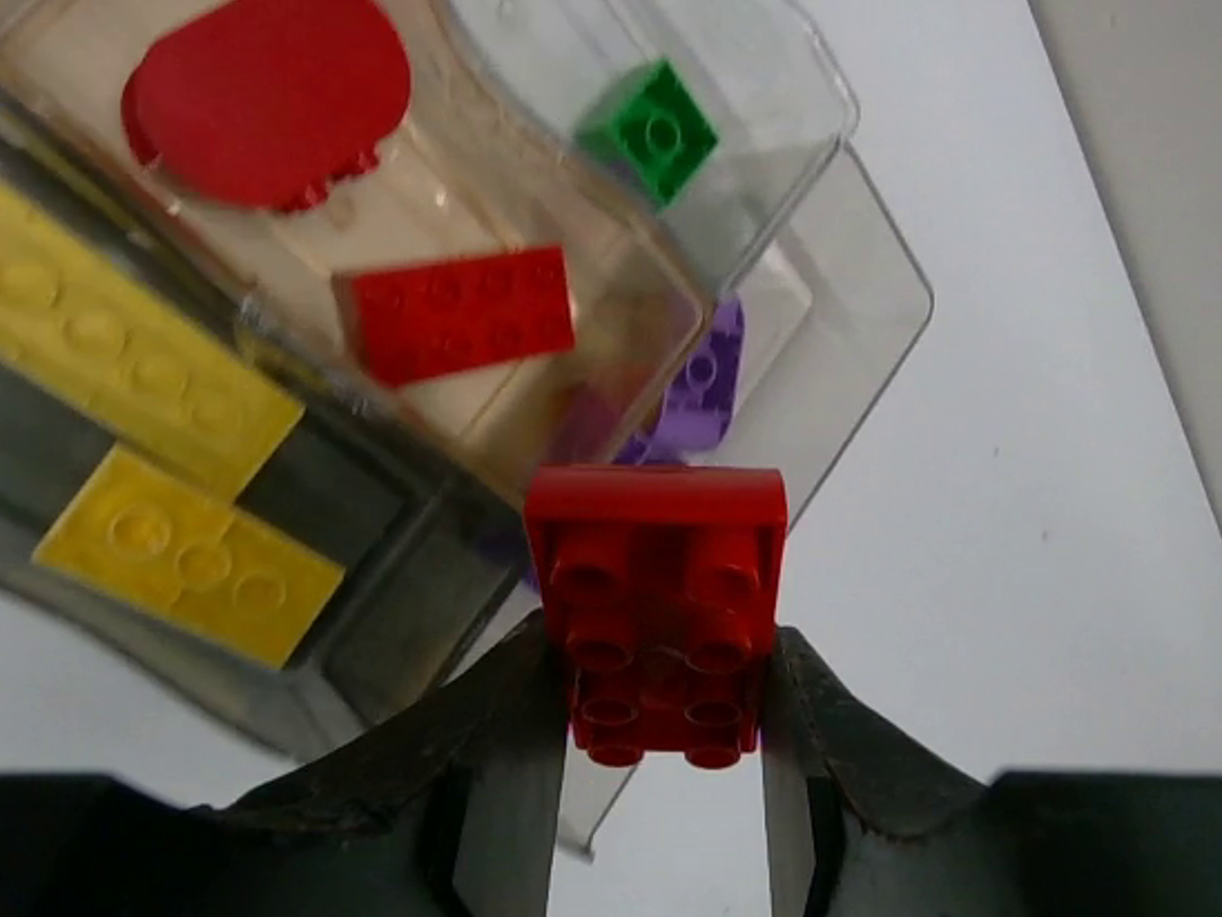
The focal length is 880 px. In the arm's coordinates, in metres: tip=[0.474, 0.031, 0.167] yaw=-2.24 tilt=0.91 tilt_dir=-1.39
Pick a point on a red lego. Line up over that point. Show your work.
Red lego: pixel (658, 558)
Where the gripper would land: (357, 496)
Gap right in the picture ≈ -0.019 m, after correcting for the viewing angle (in raw pixels, the point is right of the landing spot)
Gap up in the picture ≈ 0.022 m, after correcting for the viewing angle (in raw pixels, the point is below the landing spot)
Picture right, in the arm's axes = (cos(yaw), sin(yaw)) = (cos(-2.24), sin(-2.24)) = (-0.620, -0.784)
Picture up, in the arm's axes = (-sin(yaw), cos(yaw)) = (0.784, -0.620)
Move = gap right · picture right + gap up · picture up = -0.019 · (-0.620, -0.784) + 0.022 · (0.784, -0.620) = (0.029, 0.001) m
New position = tip + move = (0.474, 0.031) + (0.029, 0.001) = (0.503, 0.032) m
Distance to move = √(0.029² + 0.001²) = 0.029 m
Lined up before the move (within 0.02 m)? 0.029 ≥ 0.02, so no
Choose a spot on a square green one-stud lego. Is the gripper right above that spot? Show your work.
Square green one-stud lego: pixel (647, 128)
Where the gripper would land: (357, 496)
Gap right in the picture ≈ 0.089 m
Gap up in the picture ≈ 0.109 m
Picture right, in the arm's axes = (cos(yaw), sin(yaw)) = (cos(-2.24), sin(-2.24)) = (-0.620, -0.784)
Picture up, in the arm's axes = (-sin(yaw), cos(yaw)) = (0.784, -0.620)
Move = gap right · picture right + gap up · picture up = 0.089 · (-0.620, -0.784) + 0.109 · (0.784, -0.620) = (0.030, -0.137) m
New position = tip + move = (0.474, 0.031) + (0.030, -0.137) = (0.504, -0.106) m
Distance to move = √(0.030² + (-0.137)²) = 0.140 m
Lined up (within 0.02 m)? 0.140 ≥ 0.02, so no
